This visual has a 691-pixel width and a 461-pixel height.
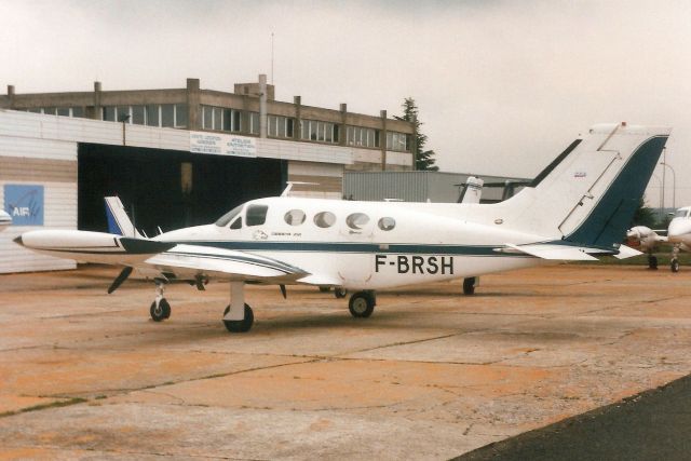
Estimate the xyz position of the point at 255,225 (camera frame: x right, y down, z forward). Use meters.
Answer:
(-1.82, -0.11, 19.42)

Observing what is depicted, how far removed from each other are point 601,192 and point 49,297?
1495cm

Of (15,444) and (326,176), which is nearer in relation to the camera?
(15,444)

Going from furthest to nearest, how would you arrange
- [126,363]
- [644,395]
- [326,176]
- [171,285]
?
[326,176]
[171,285]
[126,363]
[644,395]

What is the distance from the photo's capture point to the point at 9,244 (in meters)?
33.7

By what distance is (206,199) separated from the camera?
49.1m

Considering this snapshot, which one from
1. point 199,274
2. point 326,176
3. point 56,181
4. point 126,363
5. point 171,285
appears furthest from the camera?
point 326,176

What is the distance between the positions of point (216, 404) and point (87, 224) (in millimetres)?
38776

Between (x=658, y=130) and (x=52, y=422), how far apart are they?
44.2 feet

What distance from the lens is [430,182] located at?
59.5m

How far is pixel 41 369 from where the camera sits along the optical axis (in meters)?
13.6

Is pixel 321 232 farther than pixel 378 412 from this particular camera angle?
Yes

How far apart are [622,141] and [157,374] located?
1066 cm

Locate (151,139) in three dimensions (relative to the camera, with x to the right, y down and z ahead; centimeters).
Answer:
(-789, -369, 3909)

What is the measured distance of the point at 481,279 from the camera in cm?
3369

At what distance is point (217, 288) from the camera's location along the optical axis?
2925cm

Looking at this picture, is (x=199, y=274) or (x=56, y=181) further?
(x=56, y=181)

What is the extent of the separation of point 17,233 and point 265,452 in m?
28.0

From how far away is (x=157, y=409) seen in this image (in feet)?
35.0

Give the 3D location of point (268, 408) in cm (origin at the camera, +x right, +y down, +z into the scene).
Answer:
(-87, 200, 1079)

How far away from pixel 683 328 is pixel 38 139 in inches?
973

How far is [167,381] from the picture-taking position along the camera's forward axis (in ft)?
41.3

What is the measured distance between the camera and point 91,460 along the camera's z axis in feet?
27.6
